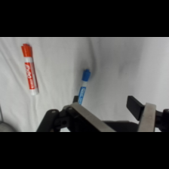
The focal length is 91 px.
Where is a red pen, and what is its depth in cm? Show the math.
Location: (29, 69)
Edge pixels: (25, 44), (35, 94)
Size in the image = √((35 - 25)² + (94 - 44)²) = 51 px
Actual size ≈ 11.7 cm
Depth = focal length · actual size / size in the image = 91 · 11.7 / 51 = 20.9 cm
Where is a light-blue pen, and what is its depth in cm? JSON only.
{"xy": [84, 84], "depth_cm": 22.1}
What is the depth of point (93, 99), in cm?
25.5
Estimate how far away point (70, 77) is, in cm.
23.5
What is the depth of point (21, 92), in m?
0.236
